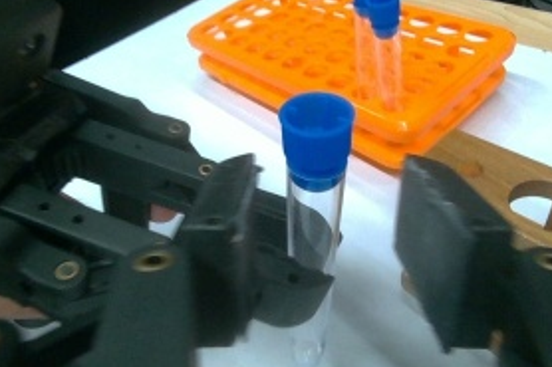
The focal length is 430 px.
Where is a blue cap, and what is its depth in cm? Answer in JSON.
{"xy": [316, 114], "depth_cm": 10.5}
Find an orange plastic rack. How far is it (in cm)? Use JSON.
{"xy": [273, 44], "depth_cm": 33.8}
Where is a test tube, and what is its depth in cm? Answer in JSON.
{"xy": [384, 2], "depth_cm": 20.6}
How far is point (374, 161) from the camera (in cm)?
29.3
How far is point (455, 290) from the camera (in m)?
0.076
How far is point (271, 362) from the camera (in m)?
0.209
